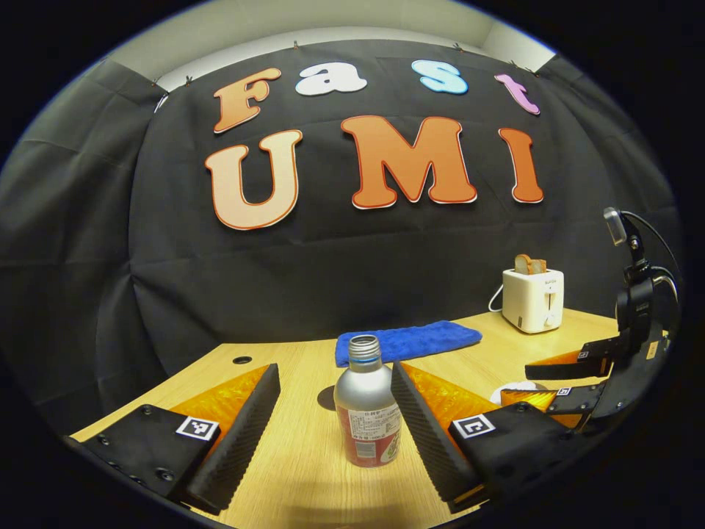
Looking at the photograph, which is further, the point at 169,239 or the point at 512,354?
the point at 169,239

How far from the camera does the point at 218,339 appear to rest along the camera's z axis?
0.578 metres

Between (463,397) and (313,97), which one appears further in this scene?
(313,97)

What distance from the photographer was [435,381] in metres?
0.110

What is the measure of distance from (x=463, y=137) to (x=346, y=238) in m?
0.490

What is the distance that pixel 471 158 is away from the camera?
1.780 feet

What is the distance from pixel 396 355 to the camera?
430mm

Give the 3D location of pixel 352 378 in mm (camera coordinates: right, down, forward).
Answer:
(2, 106, 173)

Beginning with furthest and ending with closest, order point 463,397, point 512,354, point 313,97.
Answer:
point 313,97 → point 512,354 → point 463,397

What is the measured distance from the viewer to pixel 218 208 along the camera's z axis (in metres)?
0.522

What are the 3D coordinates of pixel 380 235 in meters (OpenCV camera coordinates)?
(0.069, -0.079, 0.561)

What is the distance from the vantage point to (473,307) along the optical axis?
60.9 cm

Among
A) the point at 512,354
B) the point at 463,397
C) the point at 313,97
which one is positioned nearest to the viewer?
the point at 463,397

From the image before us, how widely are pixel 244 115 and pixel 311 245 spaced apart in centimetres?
47.8

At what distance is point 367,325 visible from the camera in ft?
1.976

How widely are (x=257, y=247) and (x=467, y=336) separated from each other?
1.784 feet

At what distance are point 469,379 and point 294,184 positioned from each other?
58.9 centimetres

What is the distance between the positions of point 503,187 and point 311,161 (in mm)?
541

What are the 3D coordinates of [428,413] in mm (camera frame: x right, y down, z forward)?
(36, 73, 80)

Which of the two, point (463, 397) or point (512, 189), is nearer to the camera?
point (463, 397)

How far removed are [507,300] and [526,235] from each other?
8.85 inches

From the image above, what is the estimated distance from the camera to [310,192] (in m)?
0.536

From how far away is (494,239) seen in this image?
57.5 centimetres
